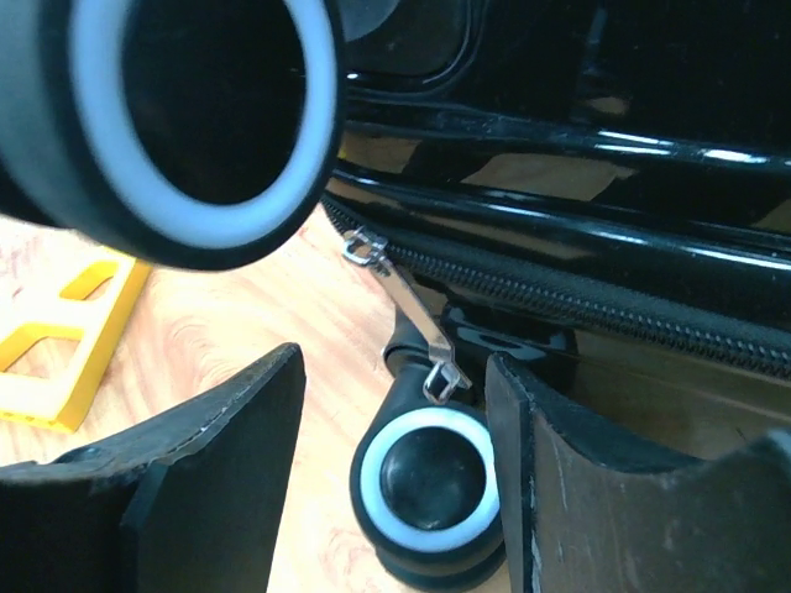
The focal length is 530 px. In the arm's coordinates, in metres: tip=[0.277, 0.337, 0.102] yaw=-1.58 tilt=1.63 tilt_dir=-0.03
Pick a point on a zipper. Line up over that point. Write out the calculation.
Zipper: at (687, 334)
Spot straight below the gripper: (421, 424)
Error right in the image ≈ 0.072 m
Error up in the image ≈ -0.014 m (measured parallel to the ground, though from here the point appears above the landing spot)
Image right, in the arm's axes = (cos(yaw), sin(yaw)) = (cos(-1.58), sin(-1.58)) = (-0.009, -1.000)
Image up, in the arm's axes = (-sin(yaw), cos(yaw)) = (1.000, -0.009)
Move = error right × image right + error up × image up = 0.072 × (-0.009, -1.000) + (-0.014) × (1.000, -0.009) = (-0.015, -0.072) m
New position = tip + move = (0.277, 0.337) + (-0.015, -0.072) = (0.262, 0.265) m
Distance to move = √((-0.015)² + (-0.072)²) = 0.074 m
Lined up to begin with (within 0.02 m)? 0.074 ≥ 0.02, so no
